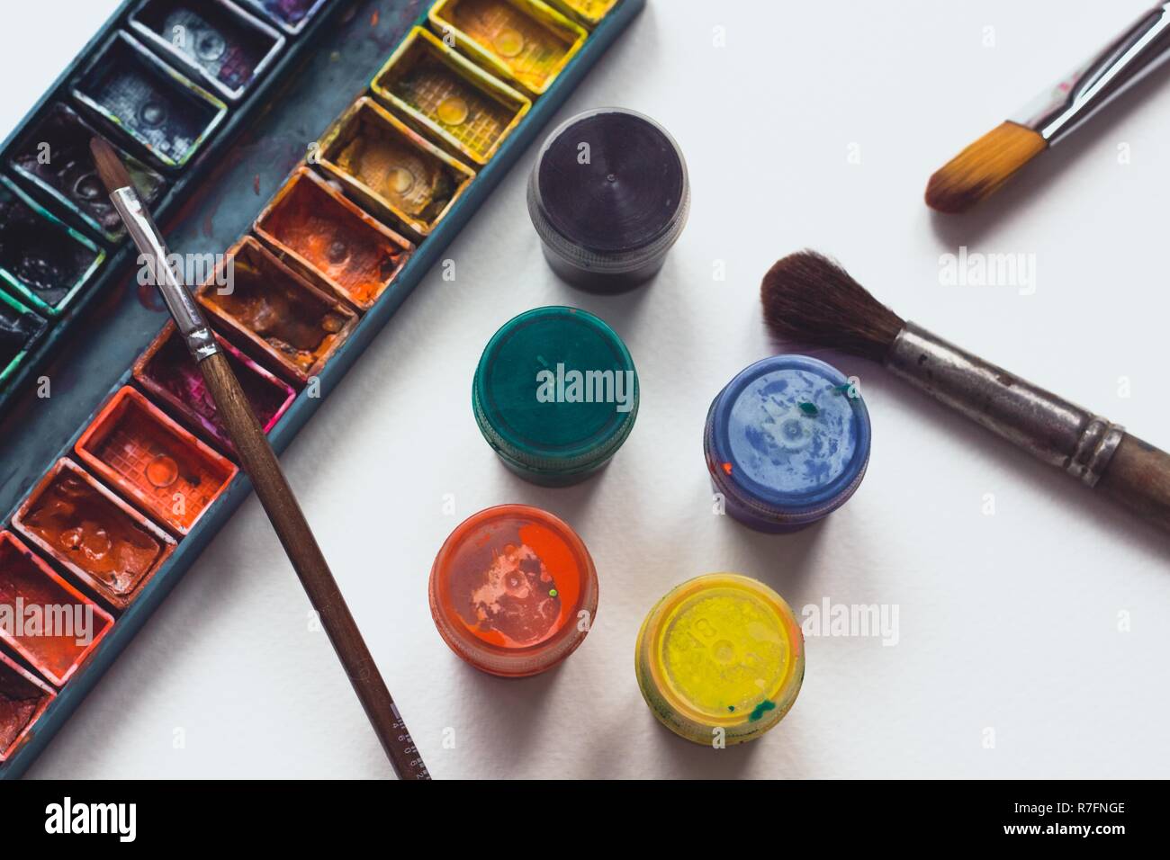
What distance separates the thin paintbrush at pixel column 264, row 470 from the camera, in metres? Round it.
It's roughly 0.40 metres from the lens.

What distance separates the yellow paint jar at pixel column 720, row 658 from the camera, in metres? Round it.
It's roughly 0.41 metres from the lens.

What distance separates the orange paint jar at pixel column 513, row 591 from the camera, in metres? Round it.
It's roughly 0.42 metres from the lens.

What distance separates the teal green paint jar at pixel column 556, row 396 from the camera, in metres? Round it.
It's roughly 0.42 metres from the lens.

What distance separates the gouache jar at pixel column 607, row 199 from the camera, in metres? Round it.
It's roughly 0.42 metres from the lens.

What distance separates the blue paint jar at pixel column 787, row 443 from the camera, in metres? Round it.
It's roughly 0.42 metres from the lens.

